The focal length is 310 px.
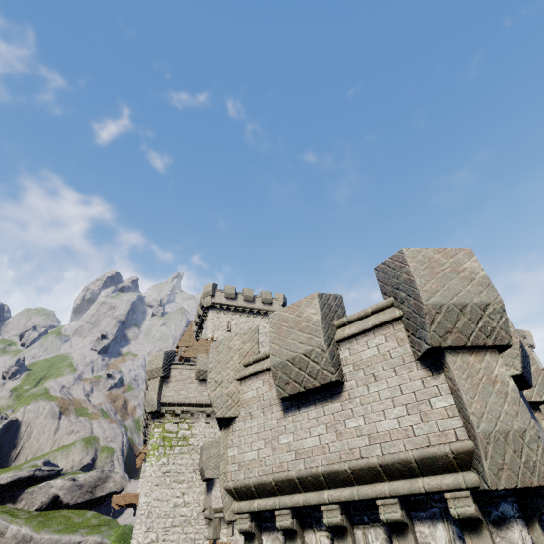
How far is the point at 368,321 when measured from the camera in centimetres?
586

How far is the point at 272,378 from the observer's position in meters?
6.85

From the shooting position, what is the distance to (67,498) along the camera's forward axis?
49652 mm

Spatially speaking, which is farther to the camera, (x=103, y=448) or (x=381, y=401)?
(x=103, y=448)

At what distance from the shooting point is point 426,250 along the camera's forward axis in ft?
17.9

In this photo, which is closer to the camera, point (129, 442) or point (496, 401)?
point (496, 401)

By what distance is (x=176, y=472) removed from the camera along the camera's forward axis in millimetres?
19354

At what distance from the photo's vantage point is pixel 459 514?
3.91 meters

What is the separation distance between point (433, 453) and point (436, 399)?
720mm

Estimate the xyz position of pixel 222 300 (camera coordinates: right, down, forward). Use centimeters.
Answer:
(-649, 403, 4172)

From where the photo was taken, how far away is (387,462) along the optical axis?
457 cm

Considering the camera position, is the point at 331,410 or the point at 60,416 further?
the point at 60,416

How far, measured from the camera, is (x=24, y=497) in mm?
48111

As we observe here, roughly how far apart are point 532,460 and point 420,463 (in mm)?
1359

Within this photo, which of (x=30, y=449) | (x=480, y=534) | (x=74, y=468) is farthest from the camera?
(x=30, y=449)

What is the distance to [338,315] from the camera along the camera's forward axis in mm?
6776

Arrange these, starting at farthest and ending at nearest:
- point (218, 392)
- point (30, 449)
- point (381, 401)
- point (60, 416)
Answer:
point (60, 416) → point (30, 449) → point (218, 392) → point (381, 401)

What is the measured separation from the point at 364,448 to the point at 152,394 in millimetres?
19597

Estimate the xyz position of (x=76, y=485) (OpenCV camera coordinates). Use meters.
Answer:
(-31.09, 34.57, 51.52)

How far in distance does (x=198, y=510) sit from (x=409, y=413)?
63.6 ft

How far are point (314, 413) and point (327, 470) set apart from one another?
958 mm

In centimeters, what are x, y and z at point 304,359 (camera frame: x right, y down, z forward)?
(63, 170, 593)

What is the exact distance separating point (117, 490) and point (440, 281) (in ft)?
233
